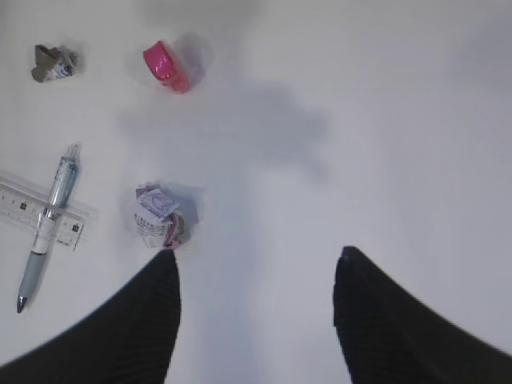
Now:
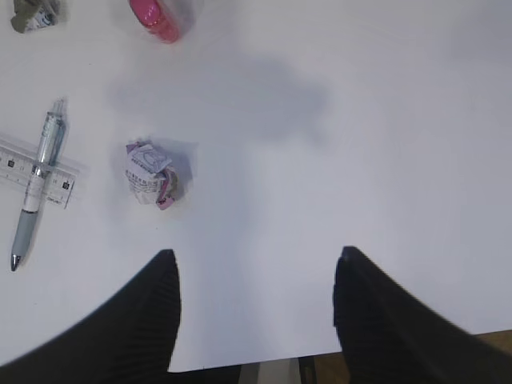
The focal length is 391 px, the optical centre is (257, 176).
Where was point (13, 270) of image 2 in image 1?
[19, 311]
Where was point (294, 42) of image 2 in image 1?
[299, 93]
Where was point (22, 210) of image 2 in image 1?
[31, 252]
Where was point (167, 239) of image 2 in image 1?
hidden
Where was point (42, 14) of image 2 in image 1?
[62, 65]
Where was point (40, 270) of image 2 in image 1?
[45, 312]
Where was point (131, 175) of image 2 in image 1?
[140, 219]
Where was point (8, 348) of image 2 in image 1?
out of view
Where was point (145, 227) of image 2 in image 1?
hidden
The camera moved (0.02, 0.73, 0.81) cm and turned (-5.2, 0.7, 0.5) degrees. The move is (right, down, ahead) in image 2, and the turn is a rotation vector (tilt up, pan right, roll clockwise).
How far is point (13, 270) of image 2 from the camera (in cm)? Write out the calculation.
Match in image 1: (19, 311)
Lens distortion: small
With the camera's turn undone = (19, 311) rotated by (5.2, -0.7, -0.5) degrees = (20, 275)
Shift in x = 20 - 13 = 7 px, too small to triangulate
Estimated depth ≈ 33.5 cm
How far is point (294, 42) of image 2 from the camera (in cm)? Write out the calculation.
Match in image 1: (299, 93)
Lens distortion: small
With the camera's turn undone = (299, 93) rotated by (5.2, -0.7, -0.5) degrees = (294, 55)
Shift in y = 55 - 42 = 13 px
Pixels from centre = 55 - 176 = -121 px
Depth = (focal length * move down - pixels from centre * move ahead) / shift = (391 * 0.73 - (-121) * 0.81) / 13 = (285.43 - (-98.01)) / 13 = 383.44 / 13 = 29.5 cm
